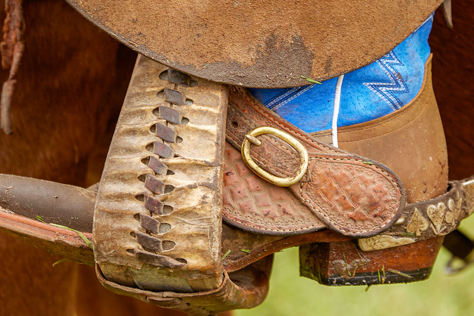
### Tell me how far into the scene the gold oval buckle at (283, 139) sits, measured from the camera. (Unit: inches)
29.7

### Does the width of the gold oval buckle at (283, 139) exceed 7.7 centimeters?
No.

